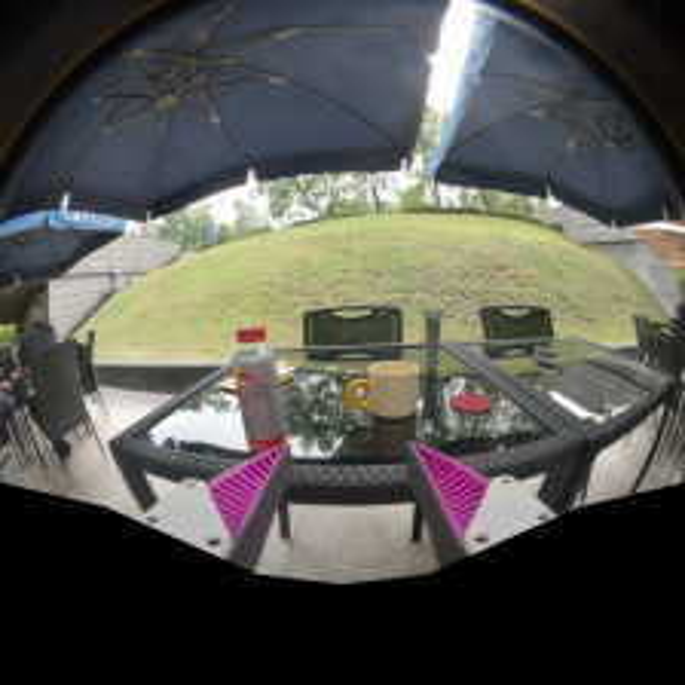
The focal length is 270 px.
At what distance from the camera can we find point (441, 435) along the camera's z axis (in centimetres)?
36.9

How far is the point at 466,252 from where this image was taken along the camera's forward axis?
430.2cm

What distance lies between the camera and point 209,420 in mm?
446

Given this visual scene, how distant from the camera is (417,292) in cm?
378.0

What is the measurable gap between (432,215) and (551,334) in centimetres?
481.2

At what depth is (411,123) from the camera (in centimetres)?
119.4

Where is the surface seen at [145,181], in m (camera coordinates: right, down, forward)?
(-1.793, -1.451, 1.536)

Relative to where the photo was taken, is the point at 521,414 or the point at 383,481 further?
the point at 521,414

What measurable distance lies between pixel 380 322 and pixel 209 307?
12.070 feet

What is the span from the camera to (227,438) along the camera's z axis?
38.6 centimetres

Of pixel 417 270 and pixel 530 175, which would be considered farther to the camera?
pixel 417 270

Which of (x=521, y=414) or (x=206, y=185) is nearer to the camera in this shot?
(x=521, y=414)

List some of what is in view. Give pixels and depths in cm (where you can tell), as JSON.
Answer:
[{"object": "red bowl", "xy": [472, 402], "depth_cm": 46.8}, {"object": "clear bottle", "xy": [258, 389]}, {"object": "glass-topped patio table", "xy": [337, 438]}, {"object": "grassy slope", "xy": [368, 270], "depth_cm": 416.5}, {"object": "yellow mug", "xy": [392, 389], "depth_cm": 42.9}]

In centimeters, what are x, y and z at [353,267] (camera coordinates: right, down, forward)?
(16.7, -121.1, 424.4)

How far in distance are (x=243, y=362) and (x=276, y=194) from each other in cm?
573.3

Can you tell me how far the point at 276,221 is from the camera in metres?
5.074

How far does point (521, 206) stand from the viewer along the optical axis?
4.630m

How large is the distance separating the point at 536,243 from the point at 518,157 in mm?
4161
